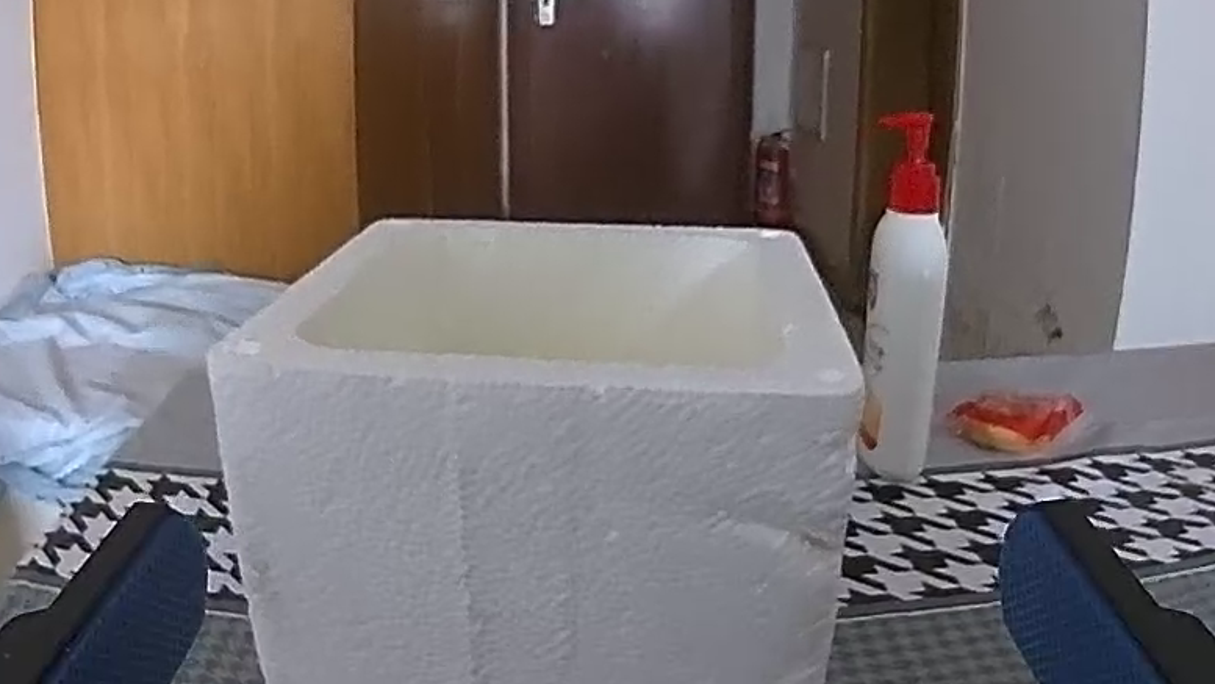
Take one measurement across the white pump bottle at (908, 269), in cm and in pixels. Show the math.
Physical span ≈ 20.0 cm
Edge pixels: (888, 476), (924, 111)
Span in pixels = √((924 - 888)² + (476 - 111)²) = 367 px
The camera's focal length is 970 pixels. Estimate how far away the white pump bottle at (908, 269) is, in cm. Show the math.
Distance = focal length × physical span / span in pixels = 970 × 20.0 / 367 = 52.9 cm
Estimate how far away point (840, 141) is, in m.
3.27
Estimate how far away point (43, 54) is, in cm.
144.8
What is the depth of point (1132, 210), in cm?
143.0
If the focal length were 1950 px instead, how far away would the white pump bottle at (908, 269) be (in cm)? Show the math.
Distance = focal length × physical span / span in pixels = 1950 × 20.0 / 367 = 106.3 cm
